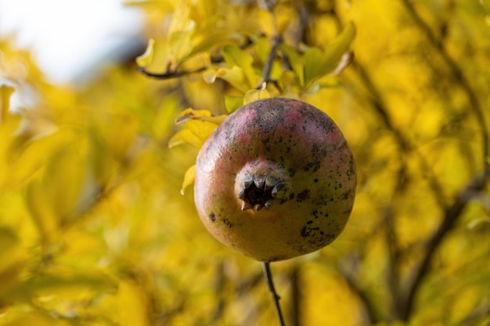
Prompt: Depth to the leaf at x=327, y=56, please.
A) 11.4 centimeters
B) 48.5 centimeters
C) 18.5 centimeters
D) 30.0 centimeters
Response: B

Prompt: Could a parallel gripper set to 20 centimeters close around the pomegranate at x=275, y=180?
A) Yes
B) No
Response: A

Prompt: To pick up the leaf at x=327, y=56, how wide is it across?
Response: 1.4 centimeters

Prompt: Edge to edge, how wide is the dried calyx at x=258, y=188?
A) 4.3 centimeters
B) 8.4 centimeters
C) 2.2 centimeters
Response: C

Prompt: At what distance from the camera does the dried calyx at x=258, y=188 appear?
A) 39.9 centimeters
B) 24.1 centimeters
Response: A

